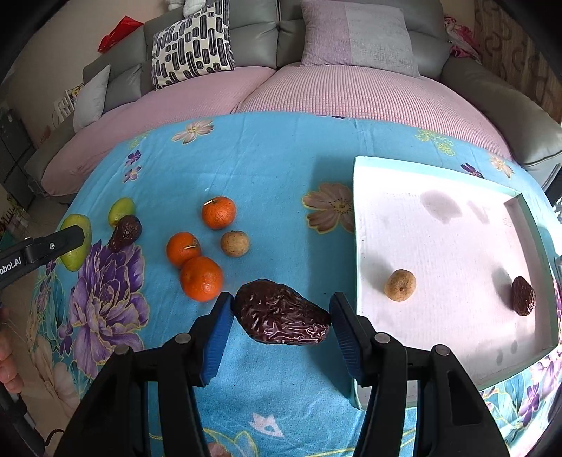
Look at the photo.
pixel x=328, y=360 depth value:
14.3 cm.
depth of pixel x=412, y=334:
14.0 cm.
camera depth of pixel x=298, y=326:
11.0 cm.
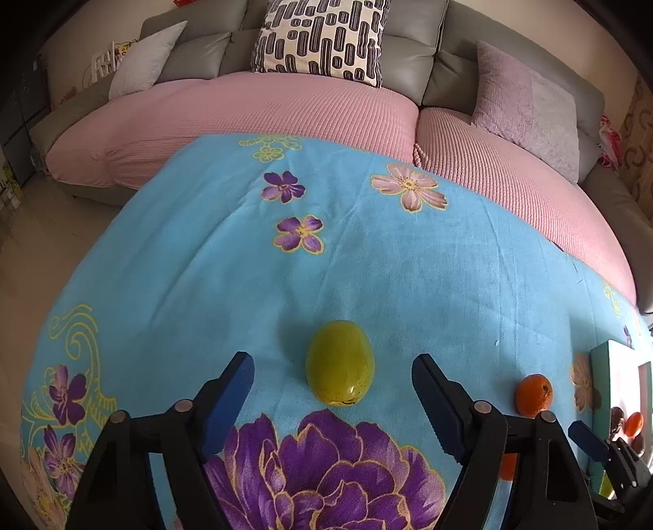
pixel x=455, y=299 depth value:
18.5 cm.
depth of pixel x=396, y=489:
10.9 cm.
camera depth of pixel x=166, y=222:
18.3 cm.
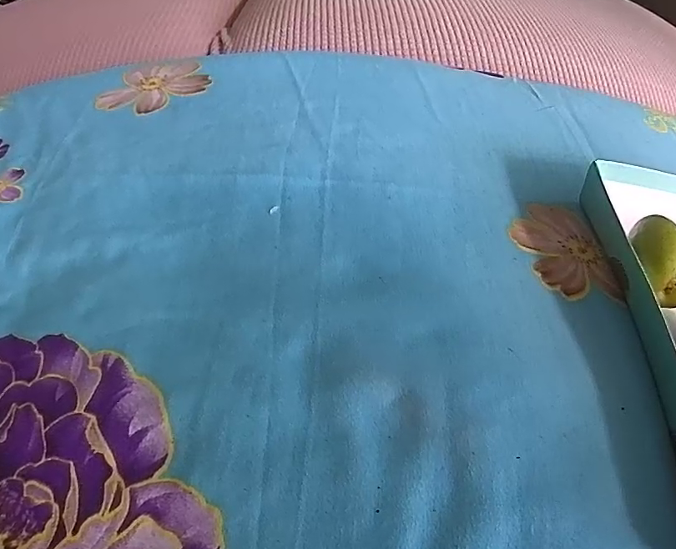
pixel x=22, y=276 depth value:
23.2 cm.
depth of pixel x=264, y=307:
22.0 cm.
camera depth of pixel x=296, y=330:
21.2 cm.
